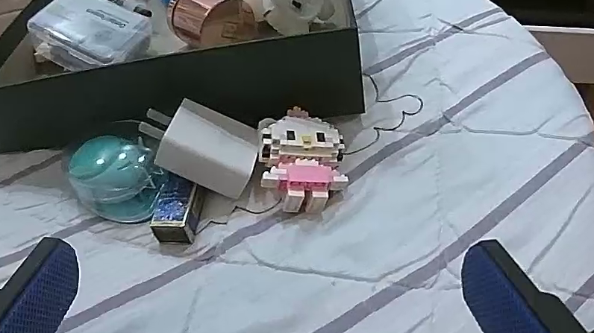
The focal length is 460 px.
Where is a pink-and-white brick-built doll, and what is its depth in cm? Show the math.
Pixel: (302, 150)
Opposite edges: (262, 163), (340, 158)
Apparent span = sqrt((340 - 262)^2 + (163 - 158)^2) = 78 px
True span: about 4.0 cm
Depth = focal length * true span / apparent span = 460 * 4.0 / 78 = 23.6 cm
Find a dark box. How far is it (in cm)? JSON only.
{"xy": [16, 109], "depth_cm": 27.3}
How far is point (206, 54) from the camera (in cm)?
23.9
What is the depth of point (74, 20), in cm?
32.5
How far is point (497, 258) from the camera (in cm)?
9.4
